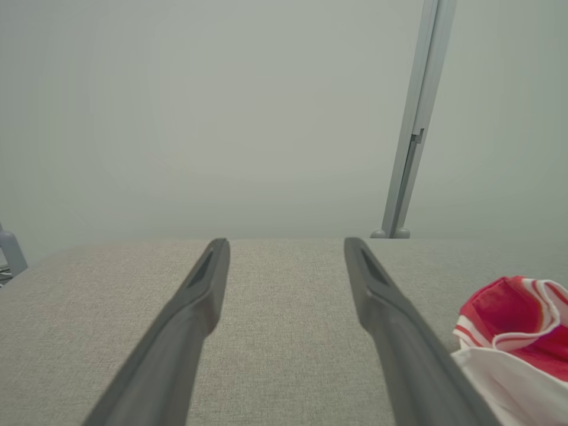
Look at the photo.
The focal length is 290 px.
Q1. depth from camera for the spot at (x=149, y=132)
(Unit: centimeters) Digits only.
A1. 65.1

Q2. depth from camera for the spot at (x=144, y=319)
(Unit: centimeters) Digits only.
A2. 28.3

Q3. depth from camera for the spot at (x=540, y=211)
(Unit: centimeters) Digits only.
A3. 77.7

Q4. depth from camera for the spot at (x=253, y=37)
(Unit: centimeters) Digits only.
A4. 59.4

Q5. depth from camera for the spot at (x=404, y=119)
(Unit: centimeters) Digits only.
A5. 67.2

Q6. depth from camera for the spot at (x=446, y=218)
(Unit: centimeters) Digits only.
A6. 77.9

